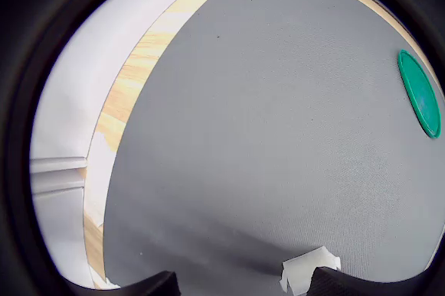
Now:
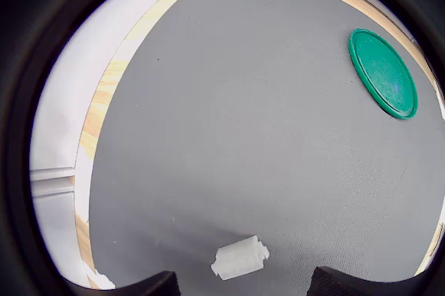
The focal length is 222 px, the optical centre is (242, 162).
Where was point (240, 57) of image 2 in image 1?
[318, 54]
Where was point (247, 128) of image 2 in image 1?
[330, 132]
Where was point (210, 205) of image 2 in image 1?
[283, 215]
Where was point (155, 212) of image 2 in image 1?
[210, 222]
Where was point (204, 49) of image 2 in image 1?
[276, 36]
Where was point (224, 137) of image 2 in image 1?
[306, 139]
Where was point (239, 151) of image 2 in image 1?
[321, 157]
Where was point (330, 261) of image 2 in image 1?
[375, 267]
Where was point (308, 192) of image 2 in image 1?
[374, 202]
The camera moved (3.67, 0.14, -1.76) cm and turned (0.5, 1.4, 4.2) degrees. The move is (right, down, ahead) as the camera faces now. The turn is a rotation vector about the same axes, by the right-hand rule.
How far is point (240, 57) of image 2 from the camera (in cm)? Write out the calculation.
Same point in image 1: (318, 54)
Lens distortion: too large to triangulate
Depth by eye ≈ 11.8 cm
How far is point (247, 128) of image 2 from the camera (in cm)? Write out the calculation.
Same point in image 1: (330, 132)
Lens distortion: too large to triangulate
Depth by eye ≈ 11.7 cm
